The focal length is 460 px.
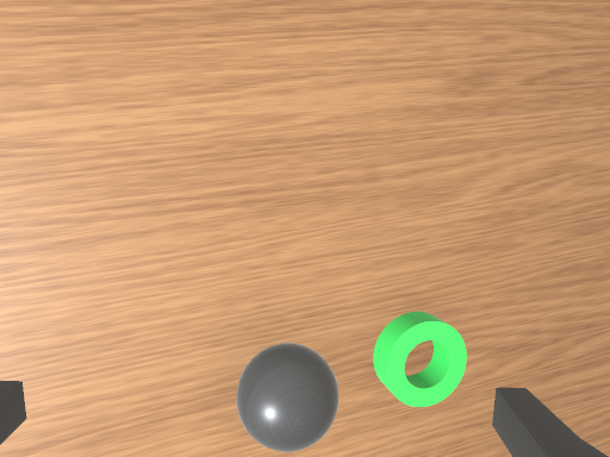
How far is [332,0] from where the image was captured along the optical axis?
258 millimetres

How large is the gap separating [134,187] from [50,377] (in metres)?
0.11

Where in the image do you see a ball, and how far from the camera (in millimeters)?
(287,398), 226 millimeters

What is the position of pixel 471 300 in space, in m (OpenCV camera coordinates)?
(0.114, 0.049, 0.312)

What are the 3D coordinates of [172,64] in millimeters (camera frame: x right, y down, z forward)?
(-70, -86, 240)

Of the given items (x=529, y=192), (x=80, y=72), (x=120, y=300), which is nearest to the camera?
(x=80, y=72)

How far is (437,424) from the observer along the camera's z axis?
31.9cm

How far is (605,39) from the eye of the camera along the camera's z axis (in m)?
0.31

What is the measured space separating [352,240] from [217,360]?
0.11 m

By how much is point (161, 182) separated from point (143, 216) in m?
0.02

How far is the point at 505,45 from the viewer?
0.959 ft

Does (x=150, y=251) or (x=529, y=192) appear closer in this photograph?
(x=150, y=251)

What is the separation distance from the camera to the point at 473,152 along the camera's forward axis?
29.7 centimetres

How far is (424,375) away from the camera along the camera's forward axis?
11.97 inches

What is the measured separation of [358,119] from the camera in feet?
0.89

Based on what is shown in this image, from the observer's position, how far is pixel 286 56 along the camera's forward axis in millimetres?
255

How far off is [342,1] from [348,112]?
6.2 centimetres
